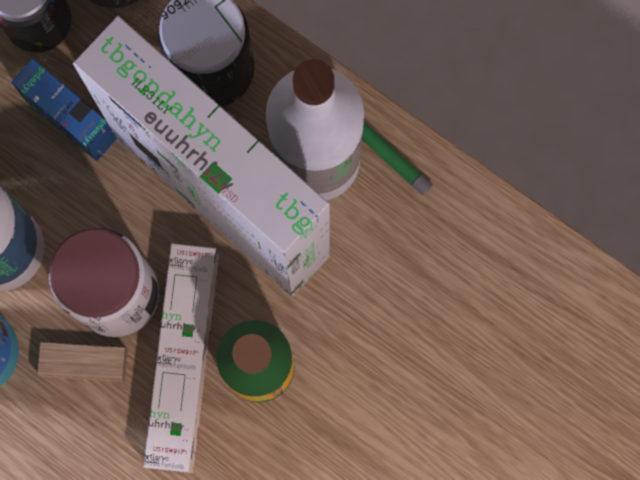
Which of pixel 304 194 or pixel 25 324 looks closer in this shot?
pixel 304 194

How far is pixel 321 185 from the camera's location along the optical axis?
59.16 inches

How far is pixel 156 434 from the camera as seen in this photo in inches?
59.33

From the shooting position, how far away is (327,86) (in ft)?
4.23

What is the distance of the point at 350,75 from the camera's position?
5.242ft

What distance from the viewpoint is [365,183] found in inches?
62.36

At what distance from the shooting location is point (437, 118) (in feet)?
7.52

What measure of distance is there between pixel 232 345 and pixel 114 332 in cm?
13.1

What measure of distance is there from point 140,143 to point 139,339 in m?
0.21

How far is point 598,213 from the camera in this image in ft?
7.46

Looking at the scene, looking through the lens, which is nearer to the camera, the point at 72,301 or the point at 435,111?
the point at 72,301

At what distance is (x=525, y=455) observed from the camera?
5.085ft

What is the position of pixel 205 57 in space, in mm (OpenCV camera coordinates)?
(-92, -147, 1461)

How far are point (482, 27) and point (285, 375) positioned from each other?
96.1cm

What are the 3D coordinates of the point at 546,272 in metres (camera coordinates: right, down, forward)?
(0.196, 0.028, 1.572)

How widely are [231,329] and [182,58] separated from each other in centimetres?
22.2

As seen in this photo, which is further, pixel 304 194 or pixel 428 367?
pixel 428 367
